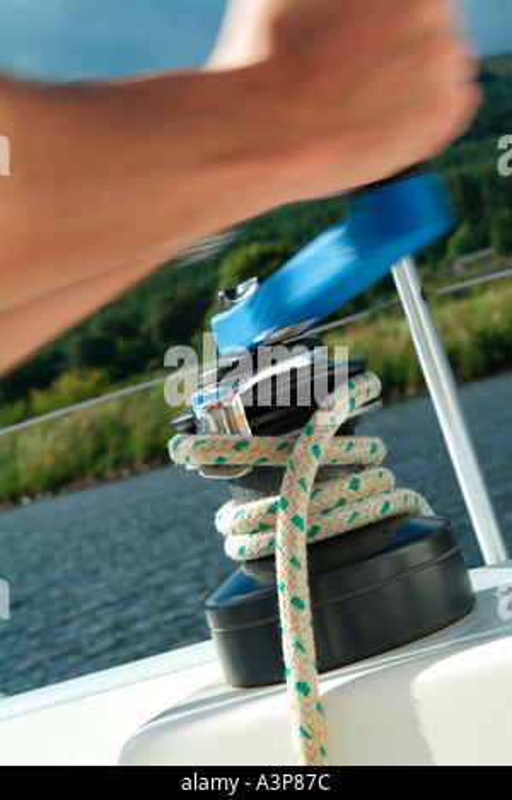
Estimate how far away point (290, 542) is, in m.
0.938
